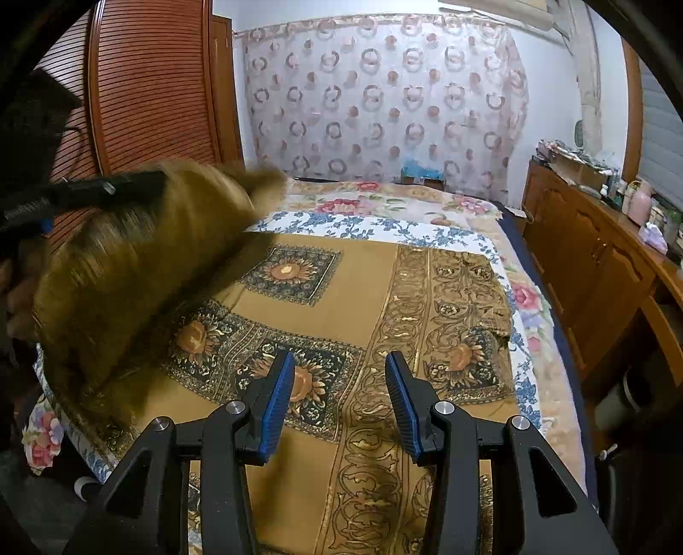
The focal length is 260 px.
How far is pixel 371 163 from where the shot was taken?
190.2cm

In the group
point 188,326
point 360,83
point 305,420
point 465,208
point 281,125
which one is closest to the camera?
point 305,420

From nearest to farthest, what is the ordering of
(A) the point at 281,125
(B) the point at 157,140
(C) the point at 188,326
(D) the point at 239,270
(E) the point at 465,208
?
1. (C) the point at 188,326
2. (D) the point at 239,270
3. (B) the point at 157,140
4. (E) the point at 465,208
5. (A) the point at 281,125

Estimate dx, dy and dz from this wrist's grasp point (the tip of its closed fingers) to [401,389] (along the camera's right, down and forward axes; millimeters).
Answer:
(21, -1, -37)

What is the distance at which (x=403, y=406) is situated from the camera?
8.5 centimetres

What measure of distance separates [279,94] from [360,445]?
2321 millimetres

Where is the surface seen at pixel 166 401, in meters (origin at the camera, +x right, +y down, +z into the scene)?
(-0.152, 0.095, 0.181)

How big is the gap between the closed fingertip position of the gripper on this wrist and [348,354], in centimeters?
8.3

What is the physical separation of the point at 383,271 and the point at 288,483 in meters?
0.232

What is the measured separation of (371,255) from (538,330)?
558 mm

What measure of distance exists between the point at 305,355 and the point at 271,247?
18.6cm

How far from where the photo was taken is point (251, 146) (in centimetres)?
203.1

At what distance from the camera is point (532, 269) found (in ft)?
2.613

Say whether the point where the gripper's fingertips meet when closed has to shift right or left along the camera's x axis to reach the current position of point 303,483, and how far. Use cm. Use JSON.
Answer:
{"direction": "left", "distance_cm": 2.3}

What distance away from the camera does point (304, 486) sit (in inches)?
4.90

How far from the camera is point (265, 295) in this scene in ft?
0.900

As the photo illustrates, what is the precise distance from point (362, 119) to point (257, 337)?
199.3 centimetres

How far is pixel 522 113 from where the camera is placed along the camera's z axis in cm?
126.5

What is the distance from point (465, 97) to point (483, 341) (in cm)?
196.8

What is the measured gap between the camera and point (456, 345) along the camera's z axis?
0.679ft

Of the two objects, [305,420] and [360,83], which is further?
[360,83]

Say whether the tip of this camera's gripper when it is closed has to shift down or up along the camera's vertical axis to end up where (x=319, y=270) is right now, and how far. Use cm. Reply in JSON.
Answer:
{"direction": "up", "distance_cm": 6.0}

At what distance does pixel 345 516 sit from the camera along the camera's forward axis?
107 mm

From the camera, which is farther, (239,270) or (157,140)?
(157,140)

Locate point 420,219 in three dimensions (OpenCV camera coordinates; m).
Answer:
(0.338, -0.308, 1.085)

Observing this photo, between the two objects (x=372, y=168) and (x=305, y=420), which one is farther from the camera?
(x=372, y=168)

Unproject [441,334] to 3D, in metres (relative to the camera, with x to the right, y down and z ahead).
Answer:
(0.087, 0.037, 0.222)
